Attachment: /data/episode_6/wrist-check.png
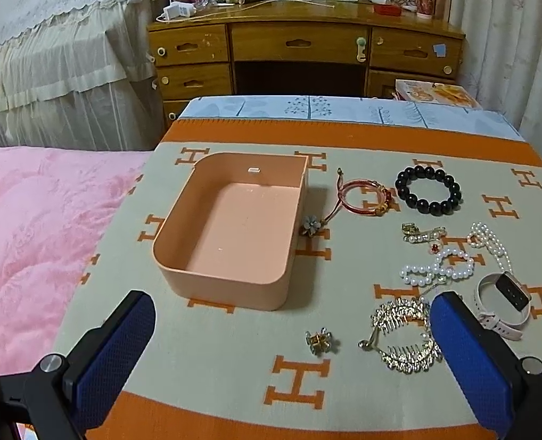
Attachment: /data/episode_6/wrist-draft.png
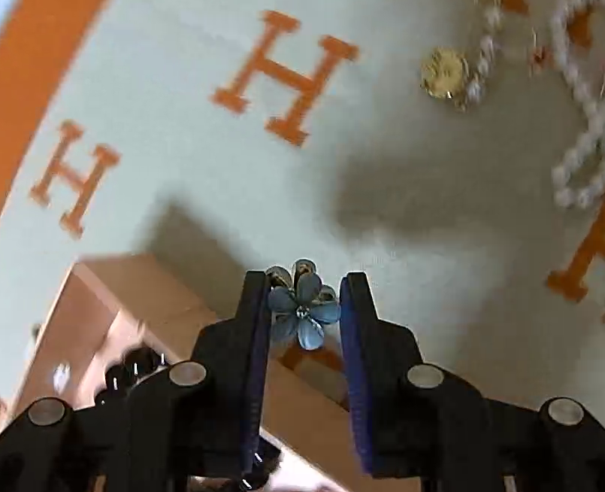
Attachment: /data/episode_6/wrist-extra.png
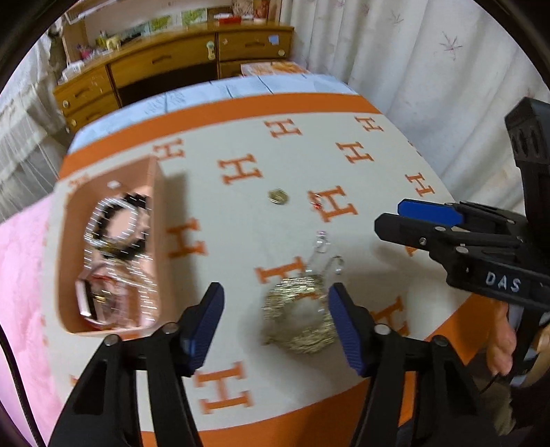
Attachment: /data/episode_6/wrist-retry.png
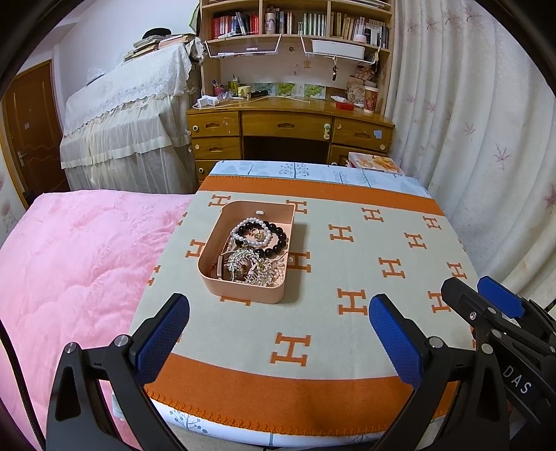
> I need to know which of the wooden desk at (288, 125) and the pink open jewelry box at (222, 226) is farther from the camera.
wooden desk
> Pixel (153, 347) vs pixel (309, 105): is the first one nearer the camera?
yep
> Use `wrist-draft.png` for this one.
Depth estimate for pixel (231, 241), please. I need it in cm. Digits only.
18.0
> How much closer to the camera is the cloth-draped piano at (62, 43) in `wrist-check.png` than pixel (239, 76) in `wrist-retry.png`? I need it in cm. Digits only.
22.1
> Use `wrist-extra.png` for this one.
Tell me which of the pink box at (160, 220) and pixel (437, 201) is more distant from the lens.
pixel (437, 201)
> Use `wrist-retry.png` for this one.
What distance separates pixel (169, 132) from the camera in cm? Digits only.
107.5
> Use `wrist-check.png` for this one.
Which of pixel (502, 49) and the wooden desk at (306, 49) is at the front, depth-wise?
pixel (502, 49)
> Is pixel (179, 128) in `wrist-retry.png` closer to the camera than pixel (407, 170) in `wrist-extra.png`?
nope
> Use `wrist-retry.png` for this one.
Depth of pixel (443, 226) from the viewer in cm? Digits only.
42.5
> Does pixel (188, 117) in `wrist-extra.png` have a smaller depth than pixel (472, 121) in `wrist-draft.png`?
nope
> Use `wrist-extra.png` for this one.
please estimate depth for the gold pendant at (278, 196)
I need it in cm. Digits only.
23.6
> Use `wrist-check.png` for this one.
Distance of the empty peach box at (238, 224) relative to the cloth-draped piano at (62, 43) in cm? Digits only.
131.2
